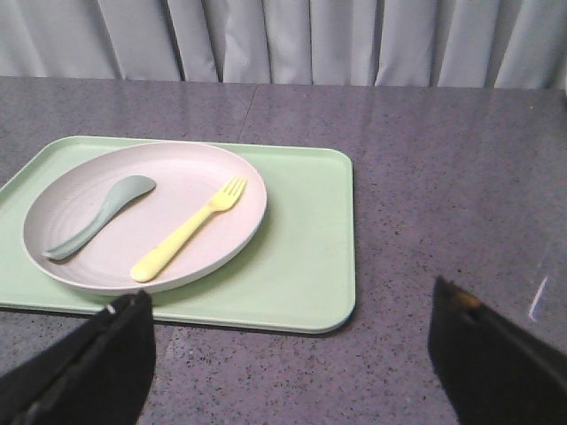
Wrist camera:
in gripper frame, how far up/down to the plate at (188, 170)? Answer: down: 72 mm
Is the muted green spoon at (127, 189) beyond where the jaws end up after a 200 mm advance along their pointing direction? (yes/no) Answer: yes
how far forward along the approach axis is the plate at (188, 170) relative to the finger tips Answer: 388 mm
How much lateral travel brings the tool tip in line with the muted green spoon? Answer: left: 168 mm
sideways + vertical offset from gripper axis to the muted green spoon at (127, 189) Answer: left: 168 mm, then down: 79 mm
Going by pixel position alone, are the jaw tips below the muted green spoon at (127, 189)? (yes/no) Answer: yes
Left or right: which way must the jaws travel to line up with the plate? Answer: left
